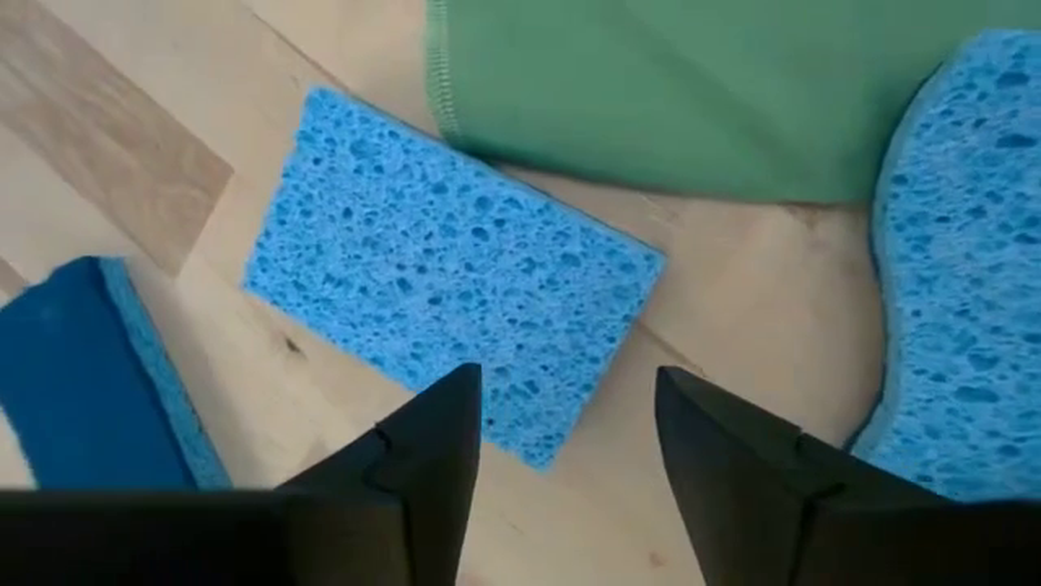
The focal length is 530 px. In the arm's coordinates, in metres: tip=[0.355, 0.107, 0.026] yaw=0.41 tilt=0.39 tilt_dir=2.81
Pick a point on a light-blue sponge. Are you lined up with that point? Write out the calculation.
Light-blue sponge: at (452, 272)
Going straight down, the gripper lands at: (589, 363)
Offset right in the picture ≈ -0.035 m
Offset up in the picture ≈ 0.022 m
Picture right, in the arm's axes = (cos(yaw), sin(yaw)) = (cos(0.41), sin(0.41)) = (0.917, 0.399)
Picture up, in the arm's axes = (-sin(yaw), cos(yaw)) = (-0.399, 0.917)
Move = offset right × picture right + offset up × picture up = -0.035 × (0.917, 0.399) + 0.022 × (-0.399, 0.917) = (-0.041, 0.006) m
New position = tip + move = (0.355, 0.107) + (-0.041, 0.006) = (0.314, 0.113) m
Distance to move = √((-0.041)² + 0.006²) = 0.041 m
Lined up (within 0.02 m)? 0.041 ≥ 0.02, so no
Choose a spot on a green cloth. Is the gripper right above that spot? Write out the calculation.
Green cloth: at (683, 82)
Going straight down, the gripper lands at: (589, 363)
Offset right in the picture ≈ 0.020 m
Offset up in the picture ≈ 0.069 m
Picture right, in the arm's axes = (cos(yaw), sin(yaw)) = (cos(0.41), sin(0.41)) = (0.917, 0.399)
Picture up, in the arm's axes = (-sin(yaw), cos(yaw)) = (-0.399, 0.917)
Move = offset right × picture right + offset up × picture up = 0.020 × (0.917, 0.399) + 0.069 × (-0.399, 0.917) = (-0.009, 0.071) m
New position = tip + move = (0.355, 0.107) + (-0.009, 0.071) = (0.346, 0.178) m
Distance to move = √((-0.009)² + 0.071²) = 0.072 m
Lined up (within 0.02 m)? 0.072 ≥ 0.02, so no
